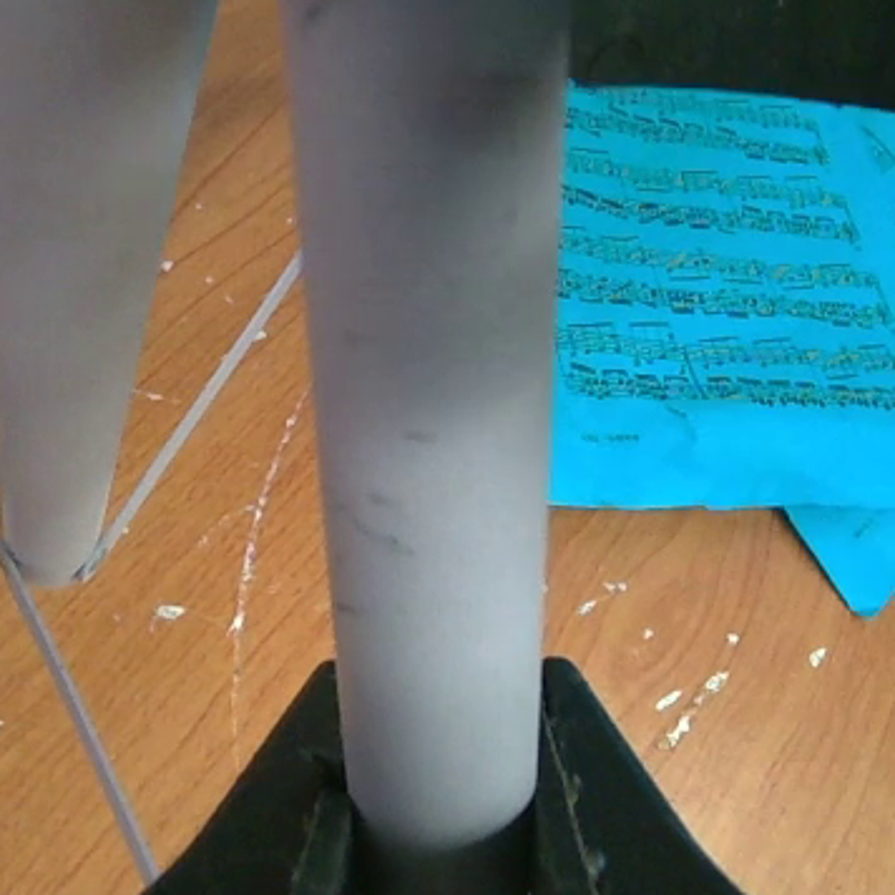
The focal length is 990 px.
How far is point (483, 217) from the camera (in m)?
0.043
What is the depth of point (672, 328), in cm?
34.3
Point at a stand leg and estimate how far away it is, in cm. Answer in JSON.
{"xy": [428, 56], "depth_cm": 3.9}
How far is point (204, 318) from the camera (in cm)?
28.9
